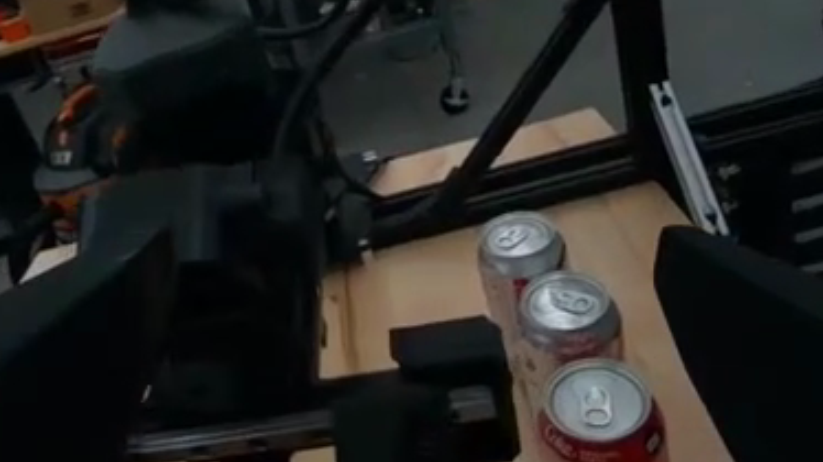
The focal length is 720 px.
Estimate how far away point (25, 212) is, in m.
2.702
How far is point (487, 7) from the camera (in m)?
3.694
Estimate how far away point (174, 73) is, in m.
0.238
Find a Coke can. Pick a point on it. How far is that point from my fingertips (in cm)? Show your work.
Where the fingertips would meet: pixel (425, 260), depth ≈ 11.0 cm
Coke can: pixel (522, 243), depth ≈ 50.2 cm
Forward = object depth − fingertip depth = 50.2 − 11.0 = 39.2 cm
Right of the fingertips ≈ 10.5 cm
Down from the fingertips ≈ 5.6 cm
Distance = √(forward² + right² + down²) = √(39.2² + 10.5² + 5.6²) = 41.0 cm
